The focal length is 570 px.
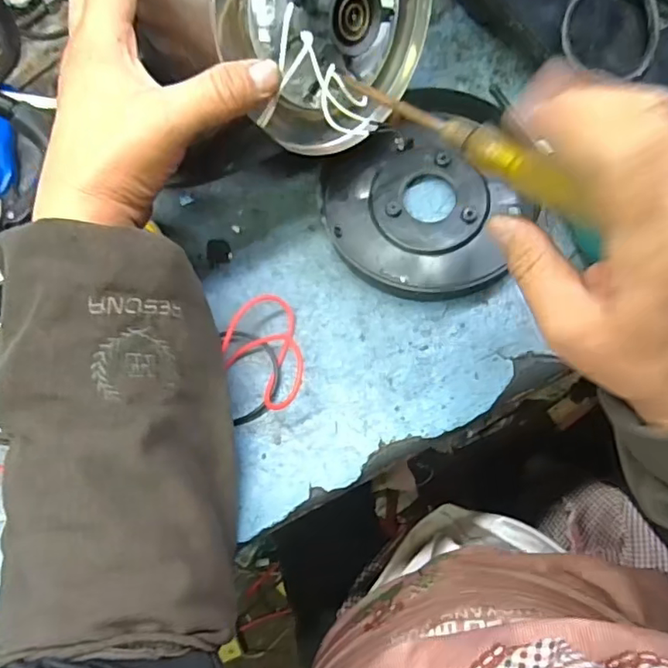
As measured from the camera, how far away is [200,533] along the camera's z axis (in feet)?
0.98

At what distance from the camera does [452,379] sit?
37.1cm

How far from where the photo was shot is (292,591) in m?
0.61

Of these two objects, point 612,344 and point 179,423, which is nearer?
point 612,344

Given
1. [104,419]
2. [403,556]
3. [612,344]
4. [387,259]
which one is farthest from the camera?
[403,556]

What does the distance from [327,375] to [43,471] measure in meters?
0.17

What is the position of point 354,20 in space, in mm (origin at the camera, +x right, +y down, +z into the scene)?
(13, -173, 333)

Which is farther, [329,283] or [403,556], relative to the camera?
[403,556]

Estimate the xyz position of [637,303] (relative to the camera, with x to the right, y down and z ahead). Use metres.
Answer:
(0.127, -0.011, 0.229)

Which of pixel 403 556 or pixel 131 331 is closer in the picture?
pixel 131 331

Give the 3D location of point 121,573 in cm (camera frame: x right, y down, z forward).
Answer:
(-10.1, 11.6, 26.9)

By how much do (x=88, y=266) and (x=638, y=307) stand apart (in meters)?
0.26

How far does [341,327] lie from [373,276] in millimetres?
43

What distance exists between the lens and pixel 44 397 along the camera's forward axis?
282 millimetres

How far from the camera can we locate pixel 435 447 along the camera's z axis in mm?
1129

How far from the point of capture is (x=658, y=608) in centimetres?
37.8

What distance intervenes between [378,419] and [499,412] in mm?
855

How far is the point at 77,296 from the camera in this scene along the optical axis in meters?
0.29

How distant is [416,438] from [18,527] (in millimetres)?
224

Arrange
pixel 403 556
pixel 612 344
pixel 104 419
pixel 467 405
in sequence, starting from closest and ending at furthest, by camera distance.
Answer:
pixel 612 344, pixel 104 419, pixel 467 405, pixel 403 556

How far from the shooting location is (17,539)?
0.28 metres

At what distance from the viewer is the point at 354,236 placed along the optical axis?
40.9 centimetres

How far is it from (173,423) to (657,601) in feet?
1.18
